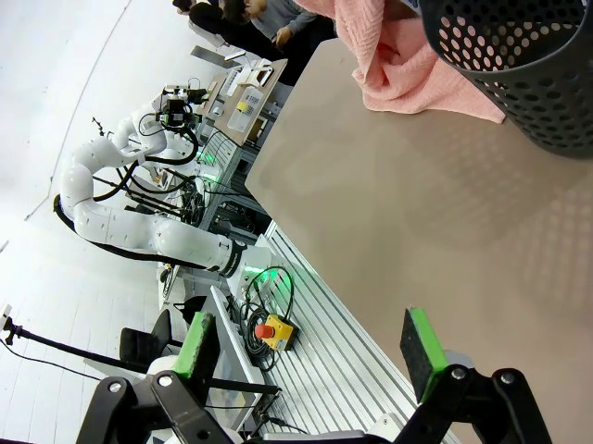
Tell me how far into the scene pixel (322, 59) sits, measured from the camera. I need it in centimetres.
It's about 100.2 centimetres away.
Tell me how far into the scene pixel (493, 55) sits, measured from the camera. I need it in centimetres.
It's about 34.8 centimetres away.
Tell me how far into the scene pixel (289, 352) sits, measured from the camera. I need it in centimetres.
It's about 88.9 centimetres away.
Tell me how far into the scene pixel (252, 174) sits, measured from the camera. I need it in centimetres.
It's about 115.5 centimetres away.
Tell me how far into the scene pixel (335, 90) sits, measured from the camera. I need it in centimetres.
It's about 86.0 centimetres away.
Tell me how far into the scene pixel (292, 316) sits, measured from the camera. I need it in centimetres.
It's about 93.4 centimetres away.
